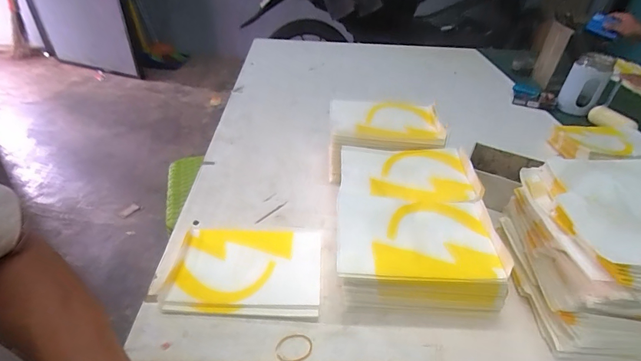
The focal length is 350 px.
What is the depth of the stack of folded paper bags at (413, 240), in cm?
47.2
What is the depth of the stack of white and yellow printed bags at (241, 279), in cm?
43.9
